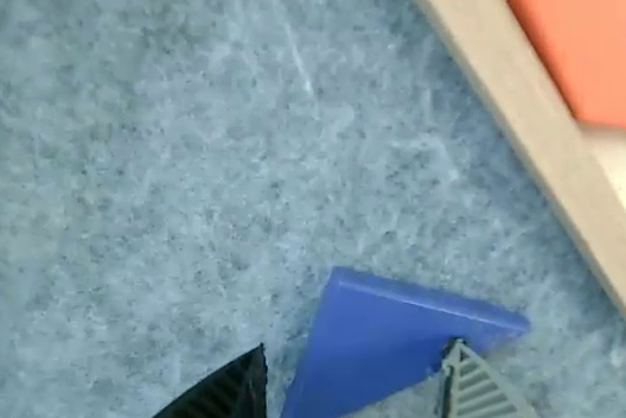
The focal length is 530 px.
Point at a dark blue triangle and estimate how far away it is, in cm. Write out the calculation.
Pixel: (374, 344)
Edges: (352, 270), (406, 387)
Apparent size = sqrt((406 - 352)**2 + (387 - 270)**2) = 129 px
Actual size ~ 3.0 cm
Distance from the camera = focal length * actual size / apparent size = 530 * 3.0 / 129 = 12.3 cm
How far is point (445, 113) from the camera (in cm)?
10.8
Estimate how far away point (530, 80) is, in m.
0.097
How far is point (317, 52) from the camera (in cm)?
10.3
